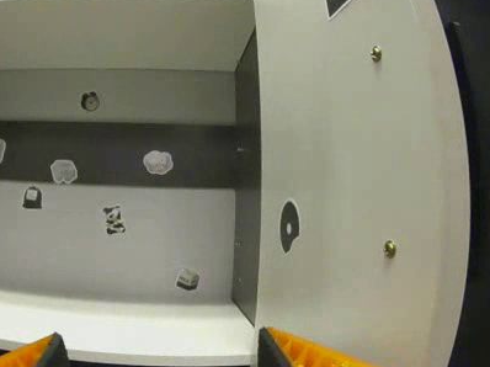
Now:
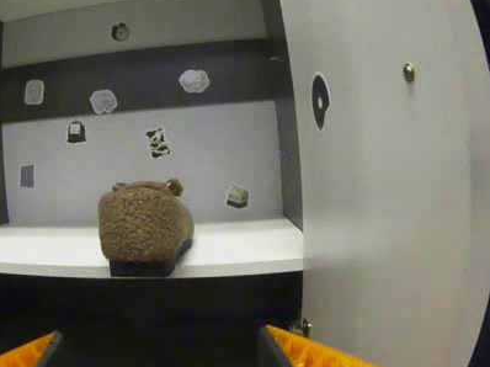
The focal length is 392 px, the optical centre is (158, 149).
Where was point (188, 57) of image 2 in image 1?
[156, 137]
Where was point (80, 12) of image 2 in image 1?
[54, 72]
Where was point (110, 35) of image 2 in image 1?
[79, 102]
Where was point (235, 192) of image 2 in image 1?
[186, 275]
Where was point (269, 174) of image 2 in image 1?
[222, 261]
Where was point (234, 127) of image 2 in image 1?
[192, 212]
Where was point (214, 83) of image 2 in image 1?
[178, 166]
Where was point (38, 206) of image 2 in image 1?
out of view
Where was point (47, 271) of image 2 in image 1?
out of view
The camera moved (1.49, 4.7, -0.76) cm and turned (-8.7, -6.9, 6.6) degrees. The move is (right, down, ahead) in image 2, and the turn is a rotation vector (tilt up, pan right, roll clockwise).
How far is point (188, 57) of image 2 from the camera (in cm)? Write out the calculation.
Same point in image 1: (156, 137)
Lens distortion: too large to triangulate
Depth by eye: about 71.5 cm
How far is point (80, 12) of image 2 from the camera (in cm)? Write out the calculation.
Same point in image 1: (54, 72)
Lens distortion: too large to triangulate
Depth by eye: about 74.2 cm
